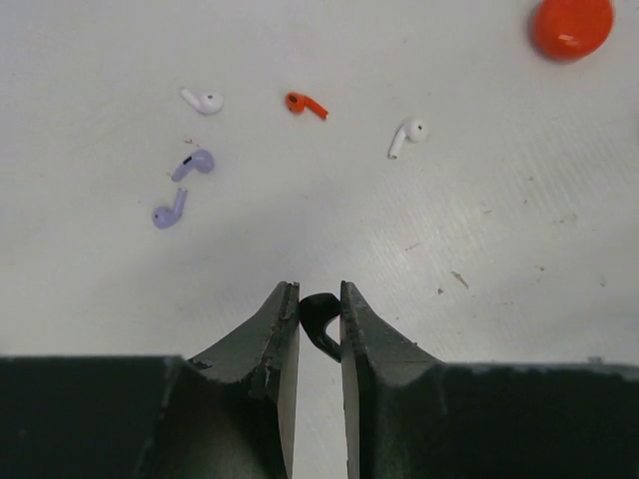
[request] Please determine whether the red earbud seen at (307, 103) is closer to the camera than the black earbud seen at (318, 312).
[reply] Nope
[request] Give the depth of the spot at (110, 229) relative to the camera. Reply in plain English.
[reply] 11.2 inches or so.
[request] How far from the camera would you say the spot at (141, 263) is? Reply in plain English.
[reply] It's about 11.1 inches away.
[request] How far into the scene is the spot at (444, 232), counting from the camera? Reply in plain English.
[reply] Depth: 10.8 inches.
[request] please estimate depth for the spot at (556, 46)
Reply in plain English.
[reply] 10.2 inches.
[request] Could you estimate how far the spot at (456, 107) is from the camera? Reply in plain English.
[reply] Roughly 10.8 inches.
[request] Estimate the real-world distance between the black earbud seen at (318, 312) and the red earbud seen at (307, 103). Reply in plain English.
[reply] That's roughly 7.0 inches.
